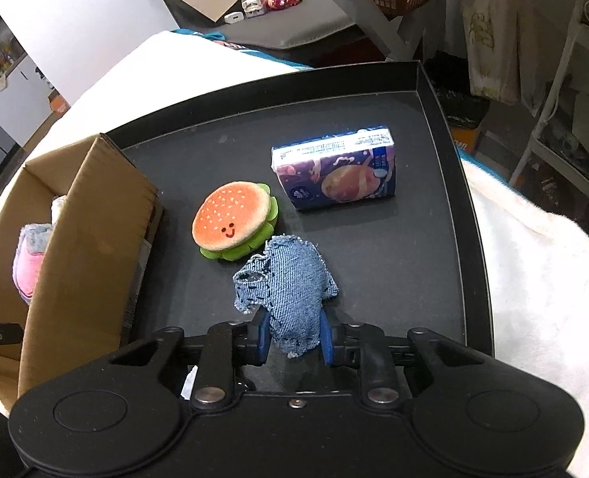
[request] Is distance camera to the point at (x=304, y=399) smaller than 3.2 cm? Return a boolean.
[reply] False
[request] Looking at this photo, what's the depth of the point at (x=212, y=437)? A rough figure will do. Reply in plain English.
[reply] Looks like 4 cm.
[request] Looking at this photo, what's the depth of the point at (x=48, y=170)? A rough figure will do. Reply in plain English.
[reply] 21 cm from the camera.
[request] distance camera the point at (x=306, y=180)
A rough figure will do. Reply in plain English.
[reply] About 18 cm.
[request] Say the depth of the point at (x=266, y=276). A rough figure will do. Reply in plain English.
[reply] It's about 14 cm away.
[request] Now determine: the point at (x=89, y=64) or the point at (x=218, y=359), which is farther from the camera? Reply in plain English.
[reply] The point at (x=89, y=64), it's more distant.
[request] how far the point at (x=304, y=399) from the point at (x=212, y=437)
A rough figure will do. Reply in plain English.
[reply] Estimated: 2 cm.
[request] Estimate the real-world distance between the point at (x=89, y=64) and the point at (x=218, y=359). A rough figure will do. Reply in plain English.
[reply] ~175 cm
